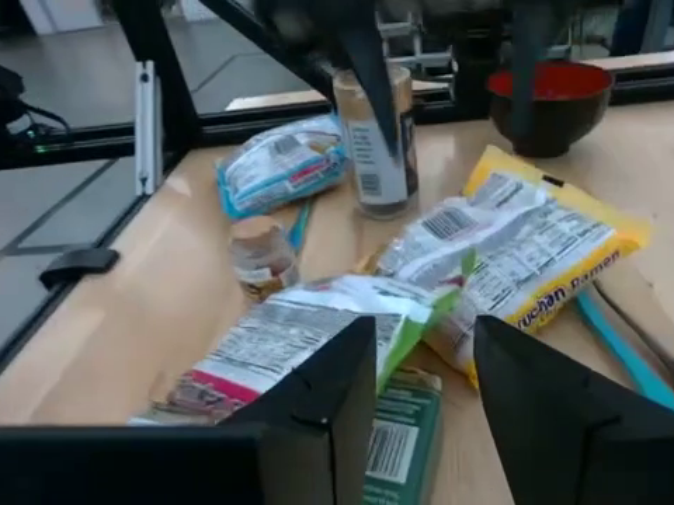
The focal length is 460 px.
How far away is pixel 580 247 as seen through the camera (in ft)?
0.793

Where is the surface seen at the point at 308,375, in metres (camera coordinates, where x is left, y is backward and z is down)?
(0.004, -0.074, 0.020)

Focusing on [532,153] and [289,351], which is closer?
[289,351]

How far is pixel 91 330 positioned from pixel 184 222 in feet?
0.455

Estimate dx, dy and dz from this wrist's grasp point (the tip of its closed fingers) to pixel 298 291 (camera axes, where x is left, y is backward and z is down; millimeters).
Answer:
(41, -136, 1)

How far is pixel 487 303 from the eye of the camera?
0.230 m

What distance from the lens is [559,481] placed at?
0.207ft

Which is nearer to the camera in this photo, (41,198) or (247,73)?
(41,198)

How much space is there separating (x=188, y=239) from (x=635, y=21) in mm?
2533

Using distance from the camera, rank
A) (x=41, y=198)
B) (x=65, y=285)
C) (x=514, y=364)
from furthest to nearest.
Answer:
(x=41, y=198) > (x=65, y=285) > (x=514, y=364)

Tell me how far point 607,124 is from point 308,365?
0.507m

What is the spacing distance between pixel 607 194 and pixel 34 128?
699mm

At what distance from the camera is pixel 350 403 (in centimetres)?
6.9

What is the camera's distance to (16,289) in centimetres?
199.8

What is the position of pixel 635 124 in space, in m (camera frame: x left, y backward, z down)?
(-0.315, -0.448, -0.136)

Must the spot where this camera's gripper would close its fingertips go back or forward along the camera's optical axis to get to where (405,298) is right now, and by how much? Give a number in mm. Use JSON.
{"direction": "forward", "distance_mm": 83}

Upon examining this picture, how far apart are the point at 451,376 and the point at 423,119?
1.211ft

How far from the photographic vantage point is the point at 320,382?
7.1 centimetres

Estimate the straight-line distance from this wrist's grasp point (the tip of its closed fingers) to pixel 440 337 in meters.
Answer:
0.139

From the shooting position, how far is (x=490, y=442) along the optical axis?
0.210 metres

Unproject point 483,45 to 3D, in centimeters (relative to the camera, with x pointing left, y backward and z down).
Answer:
(-16.1, -48.3, -22.7)

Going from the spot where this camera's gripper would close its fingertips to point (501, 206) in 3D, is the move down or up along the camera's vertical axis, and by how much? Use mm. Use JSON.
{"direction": "up", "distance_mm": 49}

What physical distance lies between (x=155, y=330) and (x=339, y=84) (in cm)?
21.7

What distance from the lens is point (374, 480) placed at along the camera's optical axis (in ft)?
0.539

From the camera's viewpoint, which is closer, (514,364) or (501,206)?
(514,364)

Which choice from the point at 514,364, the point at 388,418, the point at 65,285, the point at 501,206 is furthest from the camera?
the point at 65,285

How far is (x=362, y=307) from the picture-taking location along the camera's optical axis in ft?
0.659
